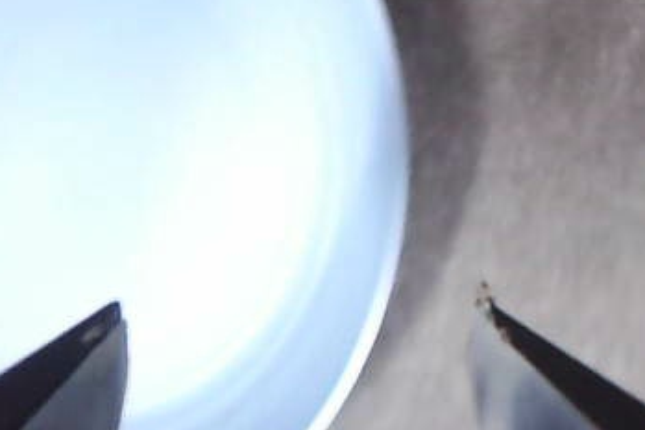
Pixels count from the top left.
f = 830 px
[request] For the blue plate at [45, 130], what's the left/right correction for the gripper?
[reply] 0.069 m left, more or less.
[request] Guess how far the blue plate at [45, 130] is from the lens.
[reply] 0.226 m or so.
